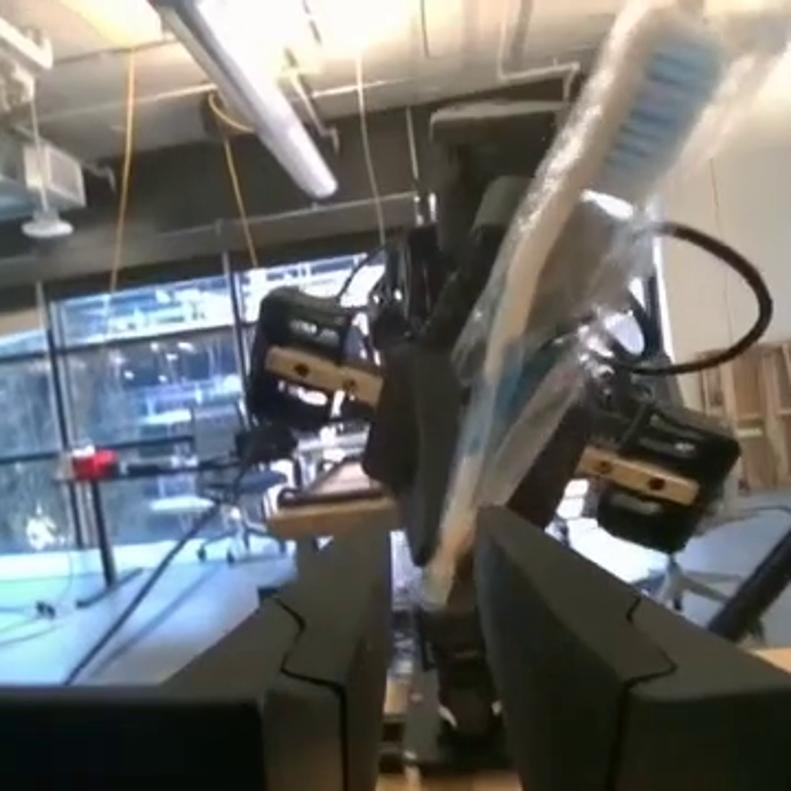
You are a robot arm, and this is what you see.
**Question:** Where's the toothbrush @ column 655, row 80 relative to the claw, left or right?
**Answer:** Right, that's it.

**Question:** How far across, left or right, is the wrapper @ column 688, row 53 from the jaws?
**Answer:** About 37 mm to the right, I think.

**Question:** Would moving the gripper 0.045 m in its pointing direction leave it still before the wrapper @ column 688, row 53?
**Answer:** No

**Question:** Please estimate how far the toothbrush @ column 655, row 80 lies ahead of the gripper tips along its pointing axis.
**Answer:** Approx. 24 mm.

